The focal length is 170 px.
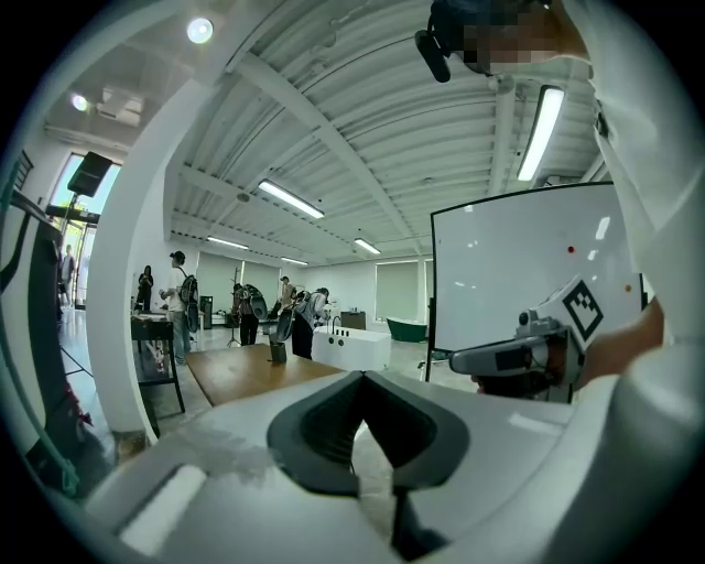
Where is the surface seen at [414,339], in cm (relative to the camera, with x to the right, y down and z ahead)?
(166.2, 155.3, 438.9)

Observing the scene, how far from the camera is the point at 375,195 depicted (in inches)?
89.73

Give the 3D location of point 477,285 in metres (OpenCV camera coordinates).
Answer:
(0.672, 0.007, 0.797)

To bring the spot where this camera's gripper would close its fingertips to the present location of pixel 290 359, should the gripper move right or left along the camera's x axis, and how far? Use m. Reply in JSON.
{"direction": "left", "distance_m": 0.403}

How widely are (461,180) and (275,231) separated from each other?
13.884ft

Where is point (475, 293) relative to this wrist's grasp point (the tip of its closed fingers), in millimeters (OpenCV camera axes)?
(655, -4, 693)

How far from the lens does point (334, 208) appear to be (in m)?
3.04

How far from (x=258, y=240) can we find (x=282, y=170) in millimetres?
2979

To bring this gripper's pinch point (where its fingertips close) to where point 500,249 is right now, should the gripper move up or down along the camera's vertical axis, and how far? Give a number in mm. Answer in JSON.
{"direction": "up", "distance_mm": 242}

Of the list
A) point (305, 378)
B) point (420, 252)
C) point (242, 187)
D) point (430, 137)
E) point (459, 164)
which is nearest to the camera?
point (305, 378)

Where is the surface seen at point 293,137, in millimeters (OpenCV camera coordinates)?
(-714, -1707, 1480)

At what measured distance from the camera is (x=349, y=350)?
244.1 cm

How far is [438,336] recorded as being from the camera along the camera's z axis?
0.92 metres

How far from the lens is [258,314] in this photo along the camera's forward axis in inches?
104.90

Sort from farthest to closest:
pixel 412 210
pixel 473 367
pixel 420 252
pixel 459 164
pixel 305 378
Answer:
pixel 420 252
pixel 412 210
pixel 459 164
pixel 305 378
pixel 473 367

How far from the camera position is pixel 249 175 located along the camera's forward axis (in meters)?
2.03

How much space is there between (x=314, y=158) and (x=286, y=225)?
221.6 cm

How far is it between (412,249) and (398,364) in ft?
10.23

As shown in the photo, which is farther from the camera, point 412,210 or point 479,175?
point 412,210

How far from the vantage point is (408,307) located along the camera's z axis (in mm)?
4555

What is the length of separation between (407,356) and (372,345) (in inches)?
53.47

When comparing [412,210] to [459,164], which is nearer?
[459,164]

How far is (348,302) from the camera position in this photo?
5.01 meters

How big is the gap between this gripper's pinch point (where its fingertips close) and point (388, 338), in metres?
2.77

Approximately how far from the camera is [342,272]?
16.892 feet

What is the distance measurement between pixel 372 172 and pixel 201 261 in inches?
214.36

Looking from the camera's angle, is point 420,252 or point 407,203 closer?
point 407,203
